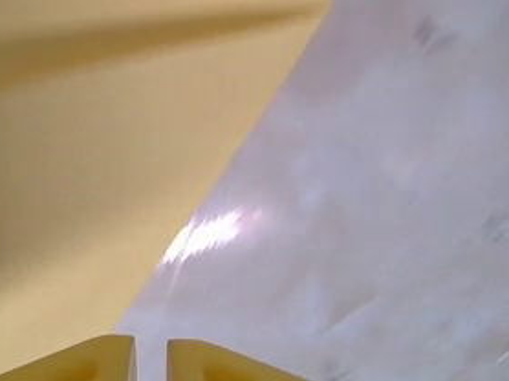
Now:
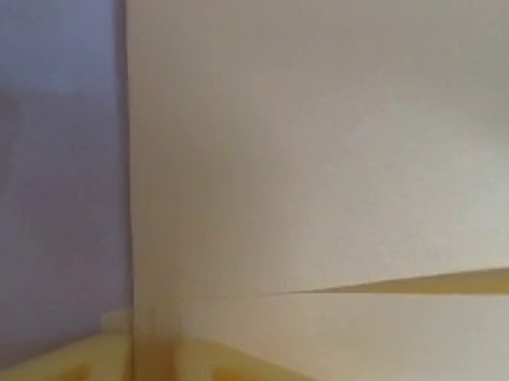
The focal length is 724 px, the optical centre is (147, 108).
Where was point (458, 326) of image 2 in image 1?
[129, 129]
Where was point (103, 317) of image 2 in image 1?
out of view
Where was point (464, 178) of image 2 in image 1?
out of view
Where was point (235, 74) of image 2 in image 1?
out of view
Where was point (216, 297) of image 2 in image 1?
out of view
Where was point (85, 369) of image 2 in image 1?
on the gripper
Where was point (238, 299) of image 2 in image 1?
out of view
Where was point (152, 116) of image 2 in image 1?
out of view
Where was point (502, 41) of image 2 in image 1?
out of view
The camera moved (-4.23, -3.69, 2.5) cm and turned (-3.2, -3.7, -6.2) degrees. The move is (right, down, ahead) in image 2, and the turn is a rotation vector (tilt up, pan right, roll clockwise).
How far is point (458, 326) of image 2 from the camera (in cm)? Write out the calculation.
In image 1: (129, 129)
Lens distortion: small
Without the rotation = (129, 129) rotated by (3.2, 3.7, 6.2) degrees = (176, 89)
Shift in x = 176 - 458 = -282 px
Pixels from centre = 176 - 147 = 29 px
Depth = (focal length * move right - pixels from centre * move ahead) / shift = (724 * (-4.23) - 29 * 2.5) / (-282) = (-3062.52 - 72.5) / (-282) = -3135.02 / (-282) = 11.1 cm
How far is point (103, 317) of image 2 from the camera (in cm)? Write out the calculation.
In image 1: out of view, so can't triangulate
Depth by eye ≈ 9.1 cm
